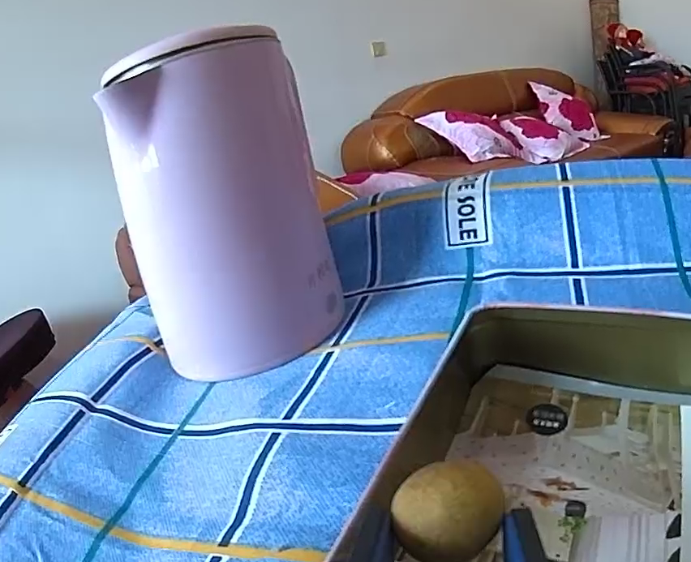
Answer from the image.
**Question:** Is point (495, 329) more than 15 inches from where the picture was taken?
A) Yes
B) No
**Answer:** B

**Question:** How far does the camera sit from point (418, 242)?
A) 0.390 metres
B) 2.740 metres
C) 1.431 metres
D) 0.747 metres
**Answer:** A

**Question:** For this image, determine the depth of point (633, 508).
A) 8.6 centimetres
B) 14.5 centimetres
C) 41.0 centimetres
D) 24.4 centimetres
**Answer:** B

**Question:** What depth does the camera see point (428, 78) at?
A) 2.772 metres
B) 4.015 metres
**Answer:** A

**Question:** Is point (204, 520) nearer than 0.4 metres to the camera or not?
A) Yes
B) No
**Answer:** A

